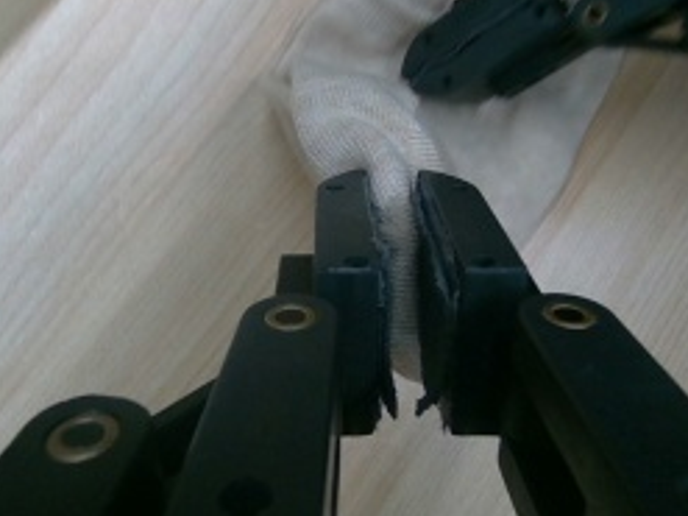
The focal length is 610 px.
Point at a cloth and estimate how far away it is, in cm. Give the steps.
Location: (502, 140)
Edges: (316, 12), (550, 197)
Apparent span = √((550 − 316)² + (197 − 12)²) = 298 px
Physical span ≈ 8.5 cm
Depth = focal length × physical span ÷ apparent span = 610 × 8.5 ÷ 298 = 17.4 cm
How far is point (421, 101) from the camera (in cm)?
17.3
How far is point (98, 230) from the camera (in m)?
0.155
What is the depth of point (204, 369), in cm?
15.4
